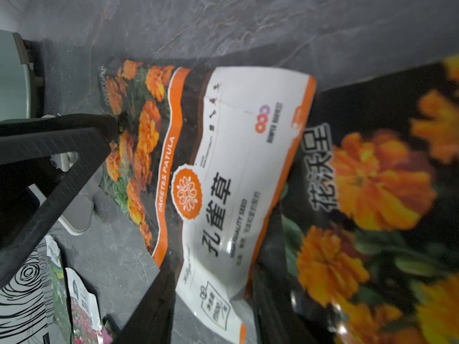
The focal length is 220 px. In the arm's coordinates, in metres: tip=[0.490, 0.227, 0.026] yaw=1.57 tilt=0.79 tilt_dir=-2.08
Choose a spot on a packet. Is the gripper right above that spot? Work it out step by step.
Packet: at (403, 208)
Spot straight below the gripper: (215, 273)
Error right in the image ≈ 0.060 m
Error up in the image ≈ 0.040 m
Image right, in the arm's axes = (cos(yaw), sin(yaw)) = (cos(1.57), sin(1.57)) = (0.001, 1.000)
Image up, in the arm's axes = (-sin(yaw), cos(yaw)) = (-1.000, 0.001)
Move = error right × image right + error up × image up = 0.060 × (0.001, 1.000) + 0.040 × (-1.000, 0.001) = (-0.040, 0.060) m
New position = tip + move = (0.490, 0.227) + (-0.040, 0.060) = (0.450, 0.287) m
Distance to move = √((-0.040)² + 0.060²) = 0.072 m
Lined up (within 0.02 m)? 0.072 ≥ 0.02, so no
